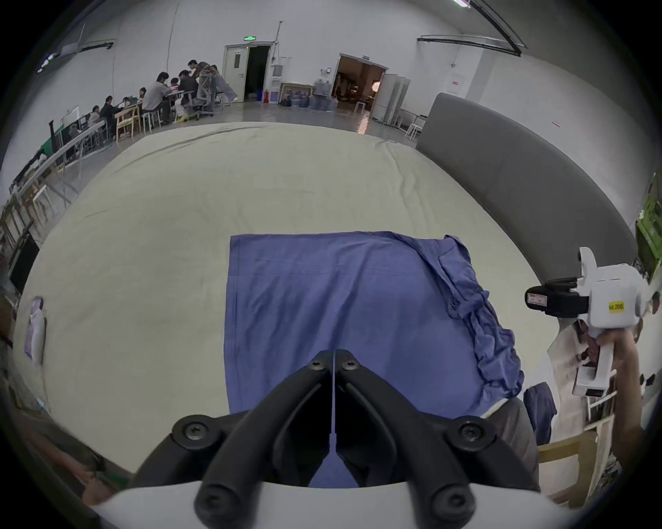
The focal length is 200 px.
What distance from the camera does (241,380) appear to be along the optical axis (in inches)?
7.87

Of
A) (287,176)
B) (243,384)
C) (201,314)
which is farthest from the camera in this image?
(287,176)

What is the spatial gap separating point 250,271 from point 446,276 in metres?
0.372

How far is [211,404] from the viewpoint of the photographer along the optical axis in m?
0.172

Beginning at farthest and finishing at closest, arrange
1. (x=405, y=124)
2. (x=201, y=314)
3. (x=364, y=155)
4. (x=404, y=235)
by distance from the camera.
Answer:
(x=405, y=124)
(x=364, y=155)
(x=404, y=235)
(x=201, y=314)

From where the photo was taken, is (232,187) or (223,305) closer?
(223,305)

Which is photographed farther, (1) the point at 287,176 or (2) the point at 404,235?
(1) the point at 287,176

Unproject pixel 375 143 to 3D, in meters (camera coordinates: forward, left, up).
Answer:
(1.008, -0.266, 0.730)

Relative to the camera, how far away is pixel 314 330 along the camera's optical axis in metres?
0.263

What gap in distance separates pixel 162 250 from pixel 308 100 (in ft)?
20.642

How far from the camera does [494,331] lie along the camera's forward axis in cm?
28.8

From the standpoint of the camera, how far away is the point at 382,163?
0.773m

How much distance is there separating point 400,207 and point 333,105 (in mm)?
6040

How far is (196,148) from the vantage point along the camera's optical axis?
1.897 ft

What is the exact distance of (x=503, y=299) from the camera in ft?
1.301

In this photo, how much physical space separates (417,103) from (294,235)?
820.8 cm

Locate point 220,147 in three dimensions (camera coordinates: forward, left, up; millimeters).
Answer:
(600, 435, 462)

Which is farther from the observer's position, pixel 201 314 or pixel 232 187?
pixel 232 187

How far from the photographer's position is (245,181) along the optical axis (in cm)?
47.1

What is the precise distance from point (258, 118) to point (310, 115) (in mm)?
1469

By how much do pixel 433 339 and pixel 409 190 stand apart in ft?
1.783

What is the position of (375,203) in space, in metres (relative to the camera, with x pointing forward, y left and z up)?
(0.520, -0.122, 0.171)

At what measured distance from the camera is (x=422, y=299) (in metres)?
0.334
